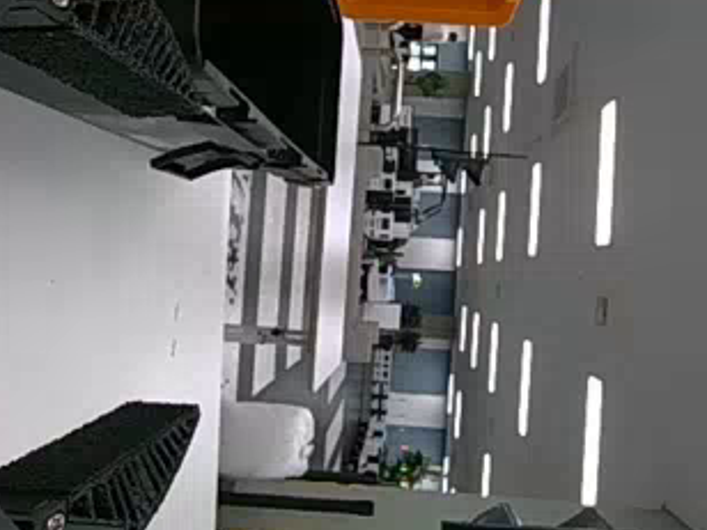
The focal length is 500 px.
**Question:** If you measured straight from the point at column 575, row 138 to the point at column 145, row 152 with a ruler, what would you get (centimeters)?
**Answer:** around 559 cm

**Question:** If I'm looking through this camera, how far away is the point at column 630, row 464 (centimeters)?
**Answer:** around 349 cm

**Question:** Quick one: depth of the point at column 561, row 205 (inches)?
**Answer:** around 219 in

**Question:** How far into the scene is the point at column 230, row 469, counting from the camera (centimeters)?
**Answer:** around 247 cm

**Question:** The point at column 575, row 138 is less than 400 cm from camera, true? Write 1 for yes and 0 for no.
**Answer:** 0

